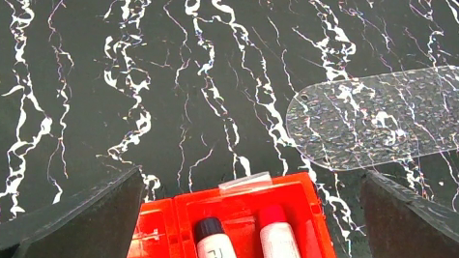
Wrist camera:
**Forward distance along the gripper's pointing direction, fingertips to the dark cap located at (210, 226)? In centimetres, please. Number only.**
7.8

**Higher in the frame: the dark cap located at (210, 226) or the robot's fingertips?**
the robot's fingertips

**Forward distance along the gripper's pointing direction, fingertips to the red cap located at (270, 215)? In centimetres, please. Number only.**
9.1

